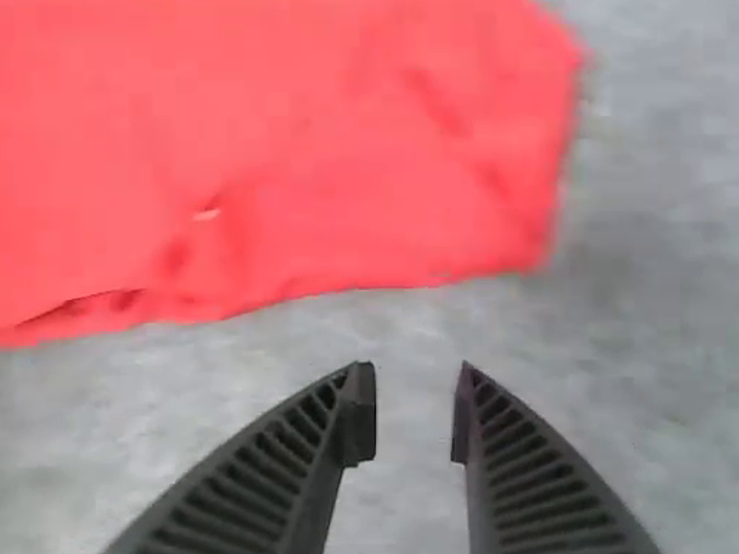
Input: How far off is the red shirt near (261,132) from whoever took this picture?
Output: The camera sees the red shirt near (261,132) at a depth of 27.4 cm.
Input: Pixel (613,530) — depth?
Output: The estimated depth of pixel (613,530) from the camera is 8.4 cm.
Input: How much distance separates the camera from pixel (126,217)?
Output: In camera coordinates, pixel (126,217) has a depth of 27.2 cm.
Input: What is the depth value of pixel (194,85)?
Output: Pixel (194,85) lies at roughly 27.8 cm from the camera.
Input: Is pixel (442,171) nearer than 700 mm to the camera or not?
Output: Yes
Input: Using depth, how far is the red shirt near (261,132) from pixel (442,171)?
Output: The vector from the red shirt near (261,132) to pixel (442,171) has a length of 7.7 cm.
